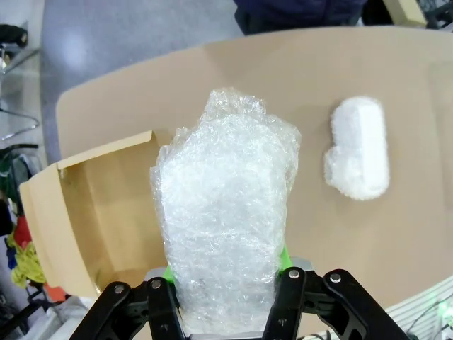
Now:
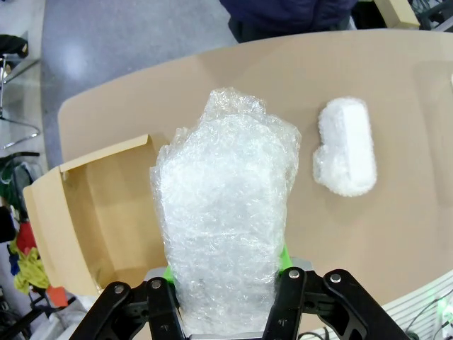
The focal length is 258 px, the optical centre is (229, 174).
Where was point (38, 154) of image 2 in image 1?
[37, 146]
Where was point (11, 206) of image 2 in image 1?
[9, 199]
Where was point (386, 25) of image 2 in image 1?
[393, 23]
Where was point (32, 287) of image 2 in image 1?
[30, 281]
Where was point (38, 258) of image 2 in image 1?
[35, 253]
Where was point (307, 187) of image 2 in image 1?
[317, 188]
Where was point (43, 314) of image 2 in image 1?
[40, 308]
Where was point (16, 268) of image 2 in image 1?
[13, 262]
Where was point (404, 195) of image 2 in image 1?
[413, 198]
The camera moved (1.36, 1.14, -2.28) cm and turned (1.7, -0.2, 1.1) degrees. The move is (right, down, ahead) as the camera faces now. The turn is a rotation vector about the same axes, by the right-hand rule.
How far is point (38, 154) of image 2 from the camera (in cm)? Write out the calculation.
Match in image 1: (37, 146)
Lens distortion: too large to triangulate
Estimated depth ≈ 135.4 cm
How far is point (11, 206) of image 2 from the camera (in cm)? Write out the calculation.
Match in image 1: (9, 199)
Lens distortion: too large to triangulate
Estimated depth ≈ 118.6 cm
